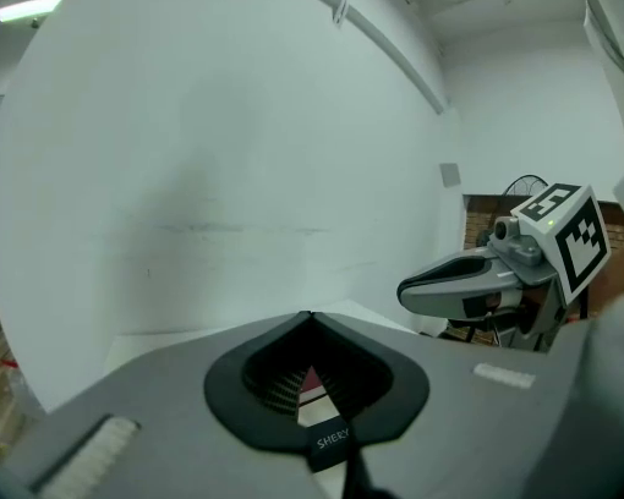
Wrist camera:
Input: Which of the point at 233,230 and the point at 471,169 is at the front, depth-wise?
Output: the point at 233,230
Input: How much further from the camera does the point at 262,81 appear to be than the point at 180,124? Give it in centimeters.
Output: 7.4 centimetres
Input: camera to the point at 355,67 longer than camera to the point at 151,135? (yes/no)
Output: yes
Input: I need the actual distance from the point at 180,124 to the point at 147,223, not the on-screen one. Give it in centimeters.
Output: 24.1 centimetres
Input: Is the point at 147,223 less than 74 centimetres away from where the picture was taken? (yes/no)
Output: yes
